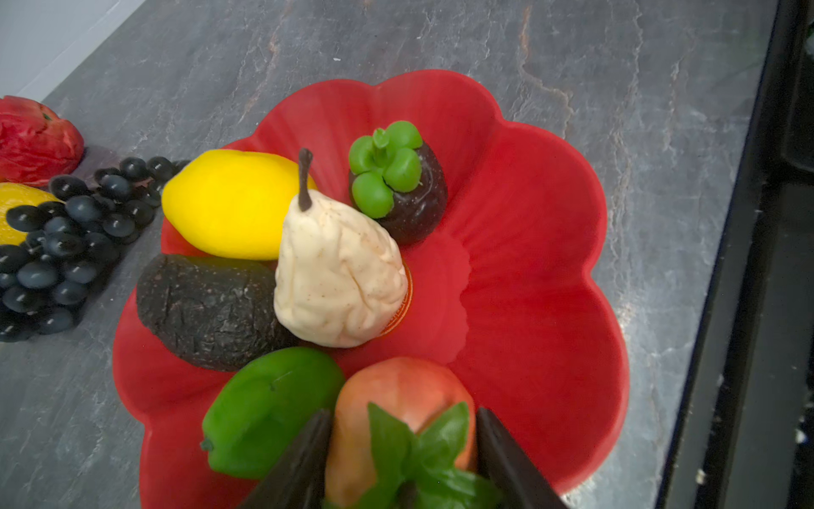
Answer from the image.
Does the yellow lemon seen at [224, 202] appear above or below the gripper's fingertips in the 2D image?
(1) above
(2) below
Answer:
(1)
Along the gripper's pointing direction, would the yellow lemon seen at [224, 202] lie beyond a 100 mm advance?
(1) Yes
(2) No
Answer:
(2)
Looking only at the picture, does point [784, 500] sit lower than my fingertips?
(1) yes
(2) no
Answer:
(1)
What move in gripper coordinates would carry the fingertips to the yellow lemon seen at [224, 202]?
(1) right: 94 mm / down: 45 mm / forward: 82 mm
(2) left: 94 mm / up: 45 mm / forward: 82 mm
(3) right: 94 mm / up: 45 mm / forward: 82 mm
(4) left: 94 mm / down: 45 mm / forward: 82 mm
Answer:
(2)
